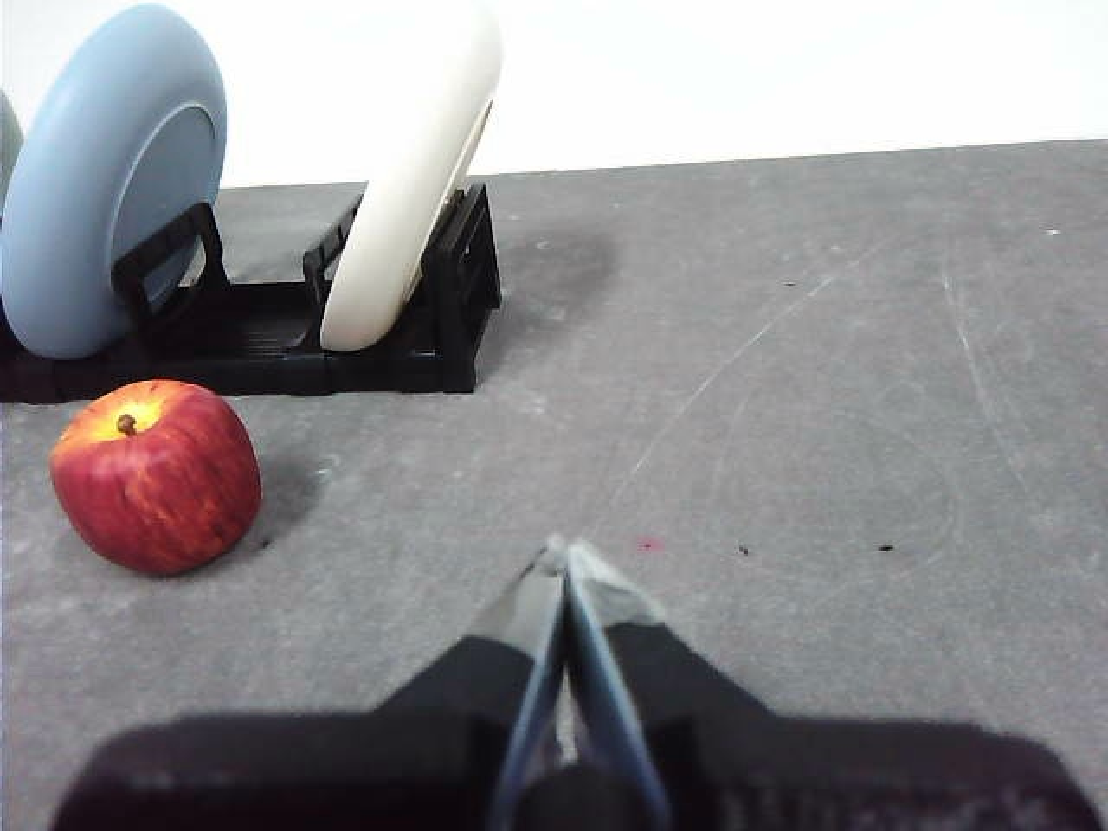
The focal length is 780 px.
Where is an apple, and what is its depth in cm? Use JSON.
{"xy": [156, 476], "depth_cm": 28.1}
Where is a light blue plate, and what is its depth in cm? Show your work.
Location: (125, 142)
Endpoints: (11, 325), (201, 42)
Size in the image = sqrt((201 - 11)**2 + (325 - 42)**2) = 341 px
Actual size ~ 17.3 cm
Distance from the camera = focal length * actual size / size in the image = 780 * 17.3 / 341 = 39.6 cm
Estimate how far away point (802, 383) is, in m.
0.401
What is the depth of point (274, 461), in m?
0.378
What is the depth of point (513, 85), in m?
0.716
